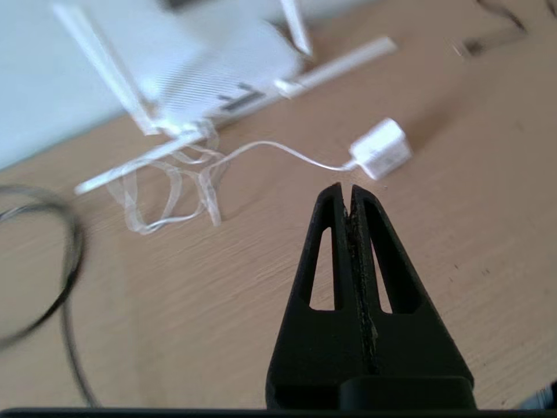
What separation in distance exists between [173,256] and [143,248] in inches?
1.58

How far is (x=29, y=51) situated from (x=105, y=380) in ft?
1.250

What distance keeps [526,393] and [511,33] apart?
0.410 m

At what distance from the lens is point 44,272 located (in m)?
0.467

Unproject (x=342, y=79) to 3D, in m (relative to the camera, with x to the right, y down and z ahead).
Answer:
(0.080, -0.163, 0.477)

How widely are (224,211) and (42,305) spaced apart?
0.229 metres

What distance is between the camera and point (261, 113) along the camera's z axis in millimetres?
486

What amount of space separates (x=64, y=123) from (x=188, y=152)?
8.03 inches

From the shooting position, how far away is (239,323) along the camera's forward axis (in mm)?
385

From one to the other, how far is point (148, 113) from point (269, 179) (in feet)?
0.618

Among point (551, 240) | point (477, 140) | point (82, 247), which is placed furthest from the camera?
point (82, 247)

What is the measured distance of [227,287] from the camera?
1.322 ft

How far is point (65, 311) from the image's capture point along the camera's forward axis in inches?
17.25

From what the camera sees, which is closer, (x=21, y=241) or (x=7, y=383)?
(x=7, y=383)

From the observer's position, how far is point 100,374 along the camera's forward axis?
0.398 meters

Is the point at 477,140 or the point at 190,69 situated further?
the point at 190,69

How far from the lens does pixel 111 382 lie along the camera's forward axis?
0.393m

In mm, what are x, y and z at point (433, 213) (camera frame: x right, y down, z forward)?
(160, 5, 379)

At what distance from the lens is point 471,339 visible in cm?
32.4

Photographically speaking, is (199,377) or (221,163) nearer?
(199,377)

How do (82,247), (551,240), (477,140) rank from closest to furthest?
(551,240), (477,140), (82,247)

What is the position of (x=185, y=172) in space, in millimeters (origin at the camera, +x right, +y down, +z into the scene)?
(-112, -45, 478)

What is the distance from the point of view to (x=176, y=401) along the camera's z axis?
36.7 cm
